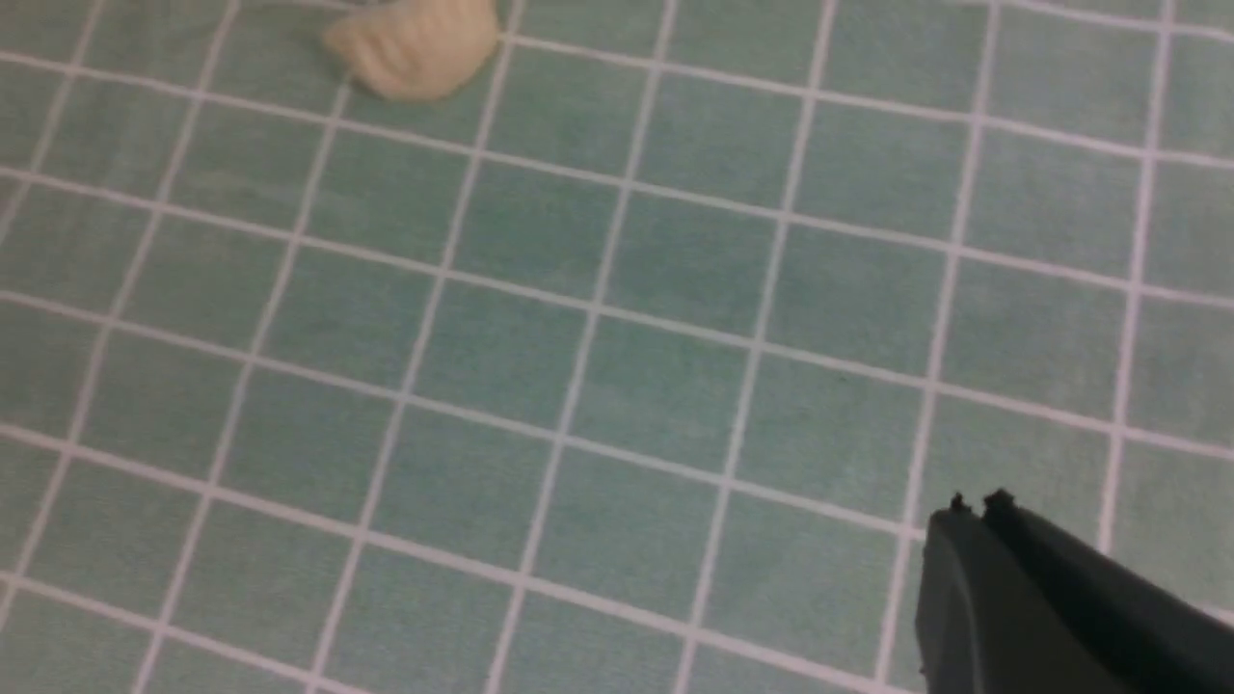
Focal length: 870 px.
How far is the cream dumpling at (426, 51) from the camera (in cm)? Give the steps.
Physical size ≈ 5.1 cm
Endpoints: (329, 51), (496, 51)
Apparent size = 496 - 329 = 167 px
Distance from the camera = focal length · physical size / apparent size = 870 · 5.1 / 167 = 26.6 cm
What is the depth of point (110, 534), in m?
0.262
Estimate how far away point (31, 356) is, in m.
0.280
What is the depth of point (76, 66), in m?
0.303
